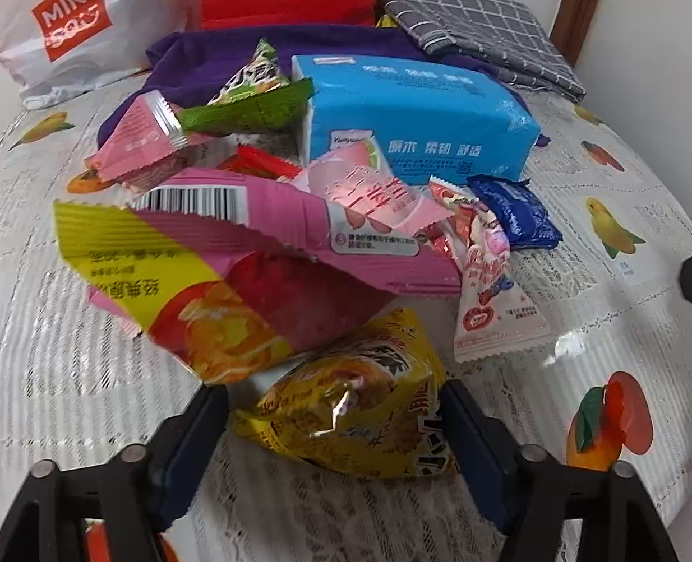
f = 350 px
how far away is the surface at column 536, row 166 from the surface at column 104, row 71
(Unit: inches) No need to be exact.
Just about 19 inches.

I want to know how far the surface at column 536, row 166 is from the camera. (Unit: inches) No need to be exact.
Maybe 10 inches.

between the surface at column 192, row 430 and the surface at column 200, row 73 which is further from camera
That would be the surface at column 200, row 73.

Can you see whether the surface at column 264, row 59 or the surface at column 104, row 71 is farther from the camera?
The surface at column 104, row 71 sits farther back.

